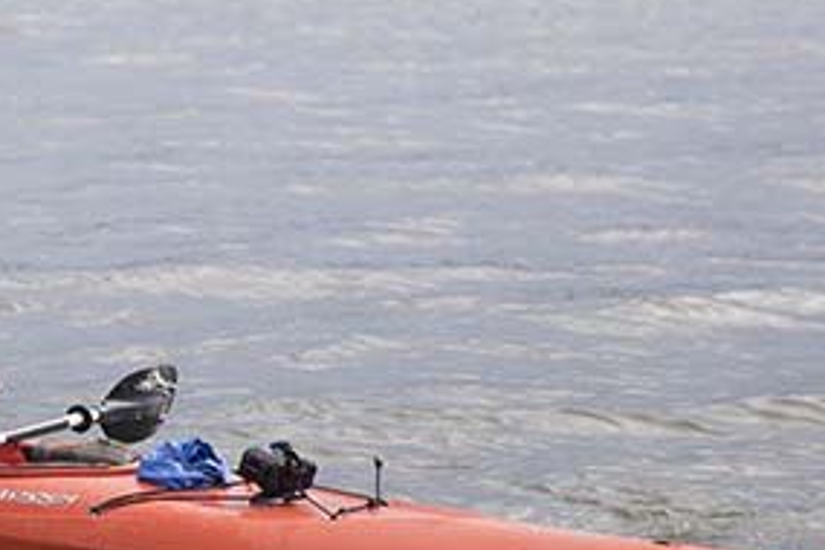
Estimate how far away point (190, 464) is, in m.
15.664
